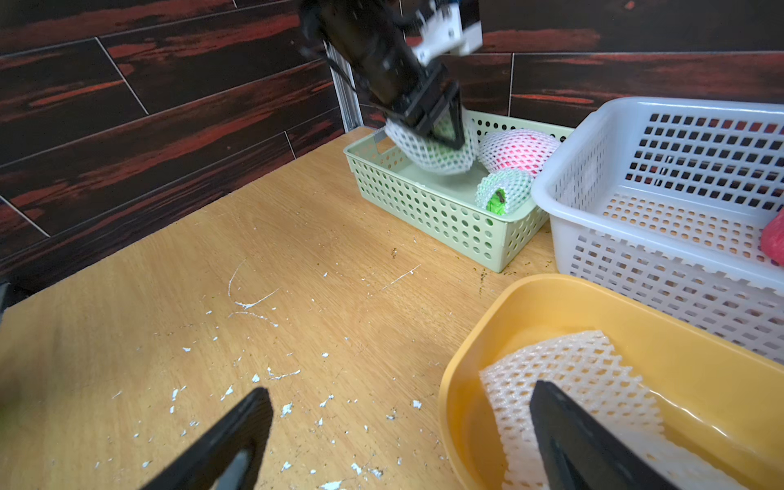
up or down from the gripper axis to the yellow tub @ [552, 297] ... down
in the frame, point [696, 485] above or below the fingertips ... below
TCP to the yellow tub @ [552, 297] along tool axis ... 0.127 metres
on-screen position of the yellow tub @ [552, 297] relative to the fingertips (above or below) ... above
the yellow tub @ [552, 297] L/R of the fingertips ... right
